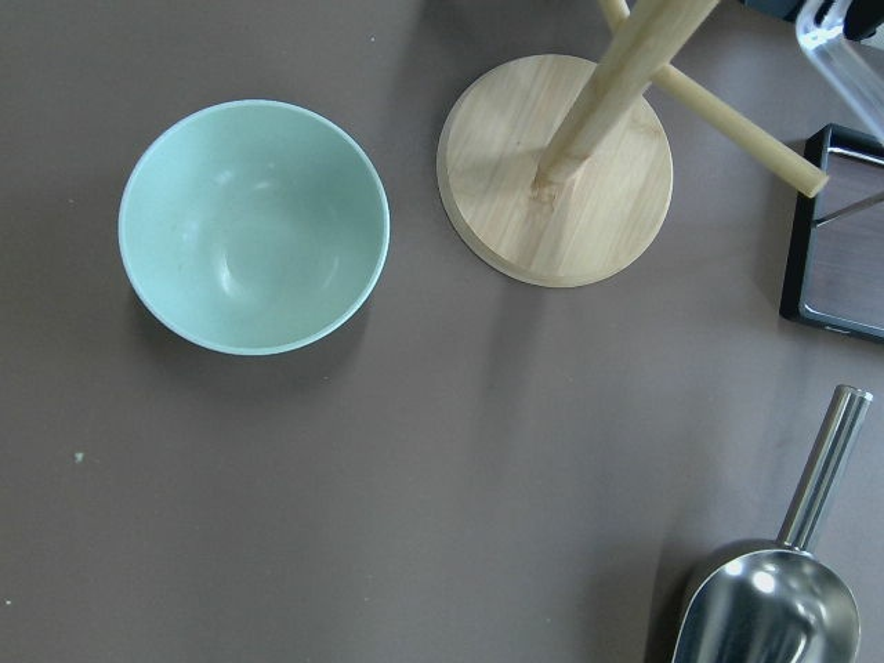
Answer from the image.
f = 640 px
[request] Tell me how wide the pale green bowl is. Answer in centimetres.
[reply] Around 13.5 centimetres across.
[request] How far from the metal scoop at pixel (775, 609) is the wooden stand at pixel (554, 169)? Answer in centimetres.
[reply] Close to 27.5 centimetres.
